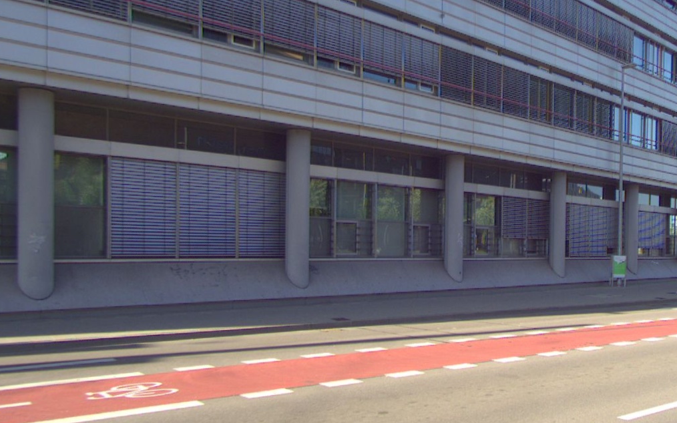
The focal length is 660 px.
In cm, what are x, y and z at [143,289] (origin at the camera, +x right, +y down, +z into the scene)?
(-413, 162, 1477)

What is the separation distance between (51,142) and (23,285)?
2.71m

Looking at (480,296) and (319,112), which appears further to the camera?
(480,296)

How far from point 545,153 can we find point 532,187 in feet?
5.95

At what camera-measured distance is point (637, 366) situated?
835 cm

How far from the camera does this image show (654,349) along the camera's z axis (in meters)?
9.90

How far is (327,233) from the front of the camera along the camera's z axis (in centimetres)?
1854

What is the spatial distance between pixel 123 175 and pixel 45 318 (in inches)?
135

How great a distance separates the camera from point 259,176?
1719cm

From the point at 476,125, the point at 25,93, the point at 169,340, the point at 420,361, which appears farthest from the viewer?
the point at 476,125

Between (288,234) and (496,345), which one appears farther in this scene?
(288,234)

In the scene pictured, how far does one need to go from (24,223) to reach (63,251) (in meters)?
1.32

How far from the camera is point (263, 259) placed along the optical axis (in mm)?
17076

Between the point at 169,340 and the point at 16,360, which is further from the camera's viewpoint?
the point at 169,340

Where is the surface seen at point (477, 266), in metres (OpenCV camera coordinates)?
(4.66, 1.77, 21.76)

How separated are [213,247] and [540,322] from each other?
7882mm

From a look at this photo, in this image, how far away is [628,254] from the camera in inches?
1108

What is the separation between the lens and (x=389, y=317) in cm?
1475

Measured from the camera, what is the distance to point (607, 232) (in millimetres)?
27692

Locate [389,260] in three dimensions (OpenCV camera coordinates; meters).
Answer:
(1.54, 1.40, 19.59)

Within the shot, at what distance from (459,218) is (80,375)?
561 inches

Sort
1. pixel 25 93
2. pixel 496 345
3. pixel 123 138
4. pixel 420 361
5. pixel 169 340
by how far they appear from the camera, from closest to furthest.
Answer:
pixel 420 361 → pixel 496 345 → pixel 169 340 → pixel 25 93 → pixel 123 138

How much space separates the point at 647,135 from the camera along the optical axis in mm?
28017
